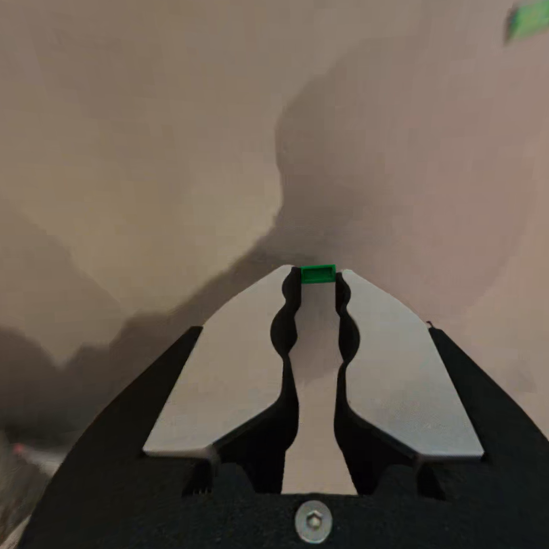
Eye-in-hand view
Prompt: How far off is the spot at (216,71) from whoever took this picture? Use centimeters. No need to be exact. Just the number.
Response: 13

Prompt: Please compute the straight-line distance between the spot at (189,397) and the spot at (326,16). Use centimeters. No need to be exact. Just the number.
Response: 13

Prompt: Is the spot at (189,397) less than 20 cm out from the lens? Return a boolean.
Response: True

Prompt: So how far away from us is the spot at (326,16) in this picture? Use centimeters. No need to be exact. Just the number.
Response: 12

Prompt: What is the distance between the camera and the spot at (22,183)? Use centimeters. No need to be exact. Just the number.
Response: 17

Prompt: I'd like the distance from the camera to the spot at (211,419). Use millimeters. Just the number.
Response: 69

